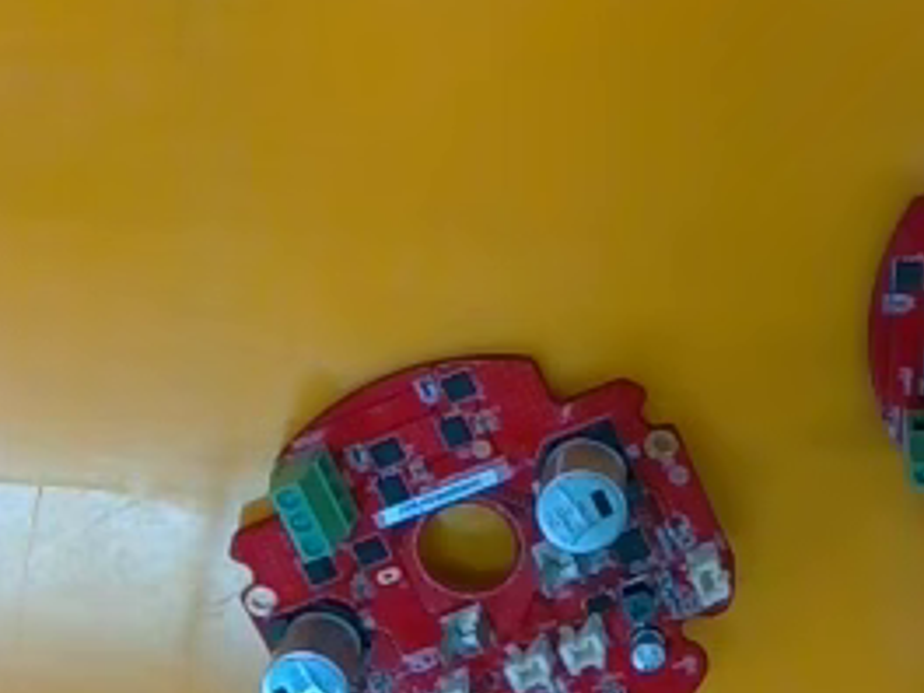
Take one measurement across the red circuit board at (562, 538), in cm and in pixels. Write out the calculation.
Actual span ~ 7.3 cm
Edge pixels: (361, 640), (696, 472)
Apparent span = sqrt((696 - 361)**2 + (640 - 472)**2) = 375 px
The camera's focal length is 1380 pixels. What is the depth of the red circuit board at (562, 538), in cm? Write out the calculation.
Depth = focal length * actual span / apparent span = 1380 * 7.3 / 375 = 26.9 cm
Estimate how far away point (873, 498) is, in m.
0.271
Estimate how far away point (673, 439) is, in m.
0.259
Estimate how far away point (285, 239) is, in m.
0.246
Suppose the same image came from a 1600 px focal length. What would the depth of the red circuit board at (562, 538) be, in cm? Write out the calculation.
Depth = focal length * actual span / apparent span = 1600 * 7.3 / 375 = 31.1 cm
